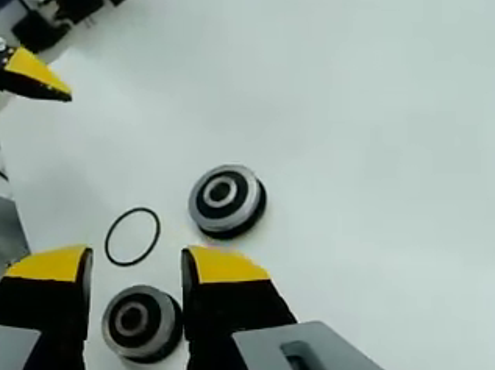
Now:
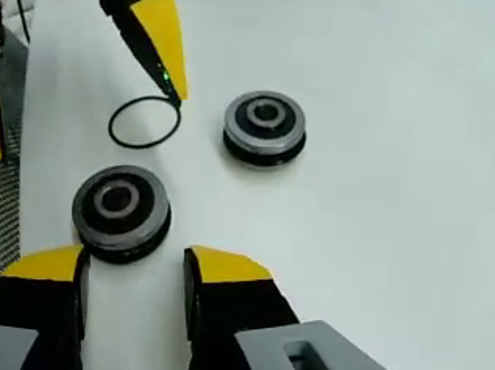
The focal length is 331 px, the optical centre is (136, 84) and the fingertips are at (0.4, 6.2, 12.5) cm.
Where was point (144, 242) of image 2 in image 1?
[163, 345]
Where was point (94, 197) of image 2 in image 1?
[114, 323]
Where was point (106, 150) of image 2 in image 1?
[111, 275]
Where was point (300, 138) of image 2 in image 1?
[260, 194]
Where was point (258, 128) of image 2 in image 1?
[219, 210]
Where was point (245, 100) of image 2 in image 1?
[199, 189]
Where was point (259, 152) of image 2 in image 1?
[228, 228]
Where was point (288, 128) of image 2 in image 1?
[244, 195]
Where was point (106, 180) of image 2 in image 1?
[119, 305]
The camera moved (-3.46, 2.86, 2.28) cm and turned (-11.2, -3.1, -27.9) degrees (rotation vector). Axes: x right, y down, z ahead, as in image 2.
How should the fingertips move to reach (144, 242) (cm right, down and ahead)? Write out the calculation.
In image 1: (163, 345)
Lens distortion: too large to triangulate
Depth by eye ≈ 11.9 cm
Right of the camera ≈ 0.3 cm
Down from the camera ≈ 6.2 cm
From the fingertips = (right, down, depth) - fingertips = (0.3, 6.2, 11.9) - (0.4, 6.2, 12.5) = (-0.1, 0.0, -0.6) cm
Between the fingers? yes
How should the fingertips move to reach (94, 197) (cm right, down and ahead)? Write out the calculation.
In image 1: (114, 323)
Lens distortion: too large to triangulate
Depth by eye ≈ 13.5 cm
Right of the camera ≈ -1.8 cm
Down from the camera ≈ 4.8 cm
From the fingertips = (right, down, depth) - fingertips = (-1.8, 4.8, 13.5) - (0.4, 6.2, 12.5) = (-2.2, -1.4, 1.0) cm
Between the fingers? maybe
